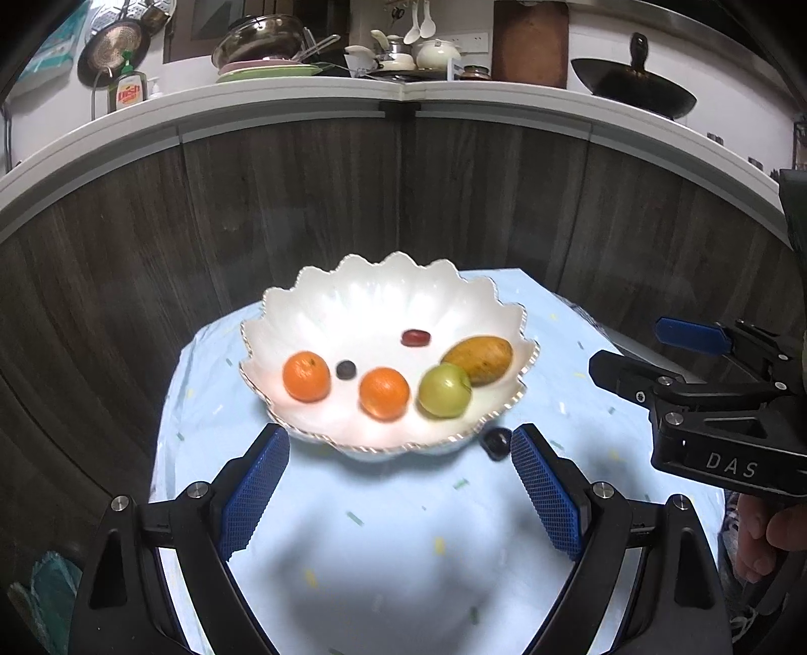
In distance from the camera, the glossy red oval fruit at pixel 413,337 compared with the pale blue cloth at pixel 413,553 is farther.
the white scalloped bowl at pixel 351,312 is the destination; in depth from the camera, the pale blue cloth at pixel 413,553 goes farther
From the pale blue cloth at pixel 413,553, the spot where the green apple at pixel 444,392 is lies, in the camera's frame, 3 centimeters to the right, 11 centimeters up and 7 centimeters forward.
Sliding the white scalloped bowl at pixel 351,312 over to the pale blue cloth at pixel 413,553 would move it in the image in this vertical direction: down.
Sliding the pale blue cloth at pixel 413,553 over to the glossy red oval fruit at pixel 413,337 would move it in the image in this vertical direction: up.
